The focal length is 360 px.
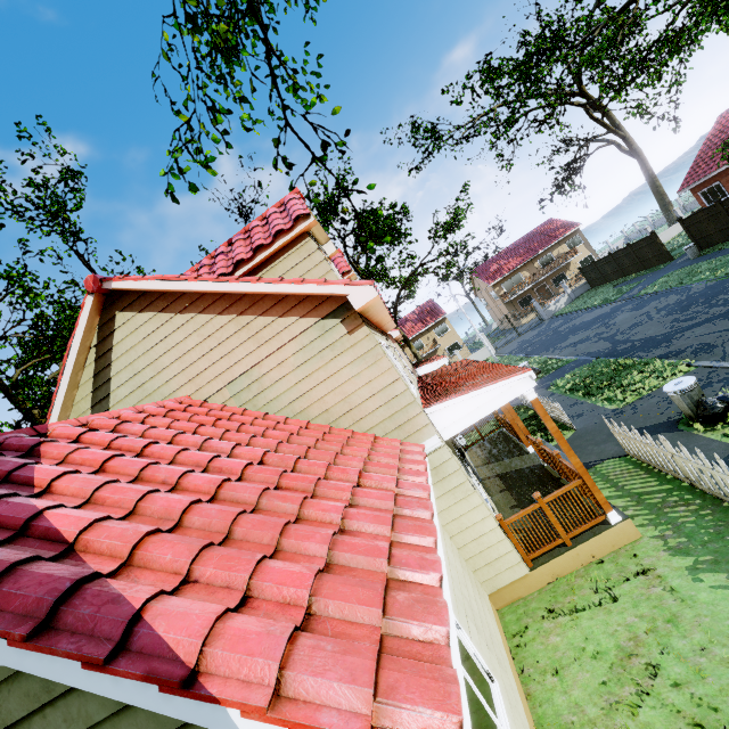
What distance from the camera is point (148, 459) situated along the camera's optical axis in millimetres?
4168

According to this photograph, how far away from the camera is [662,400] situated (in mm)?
10266

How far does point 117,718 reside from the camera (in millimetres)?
2125

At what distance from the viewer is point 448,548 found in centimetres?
619

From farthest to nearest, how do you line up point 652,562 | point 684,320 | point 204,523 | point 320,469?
point 684,320
point 652,562
point 320,469
point 204,523

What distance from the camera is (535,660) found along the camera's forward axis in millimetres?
5477

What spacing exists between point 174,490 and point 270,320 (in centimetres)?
407

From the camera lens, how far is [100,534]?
2584mm

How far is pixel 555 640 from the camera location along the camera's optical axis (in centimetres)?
558

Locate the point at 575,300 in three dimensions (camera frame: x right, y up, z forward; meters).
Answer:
(21.50, 6.55, 37.09)

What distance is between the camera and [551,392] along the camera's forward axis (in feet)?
53.6

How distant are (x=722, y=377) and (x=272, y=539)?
40.3ft

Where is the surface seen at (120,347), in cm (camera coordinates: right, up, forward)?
(-502, 34, 749)

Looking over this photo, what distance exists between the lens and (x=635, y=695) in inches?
172

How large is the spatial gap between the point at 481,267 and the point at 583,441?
4659 cm

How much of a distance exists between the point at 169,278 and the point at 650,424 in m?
11.9

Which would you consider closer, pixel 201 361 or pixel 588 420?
pixel 201 361

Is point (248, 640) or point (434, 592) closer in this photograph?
point (248, 640)

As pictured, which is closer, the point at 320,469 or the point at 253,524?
the point at 253,524

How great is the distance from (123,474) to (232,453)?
4.18ft

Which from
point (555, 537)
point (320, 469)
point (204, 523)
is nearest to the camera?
point (204, 523)

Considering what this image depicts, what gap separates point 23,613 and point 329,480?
291cm

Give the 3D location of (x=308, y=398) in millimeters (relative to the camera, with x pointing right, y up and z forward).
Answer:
(-1089, -649, 7043)
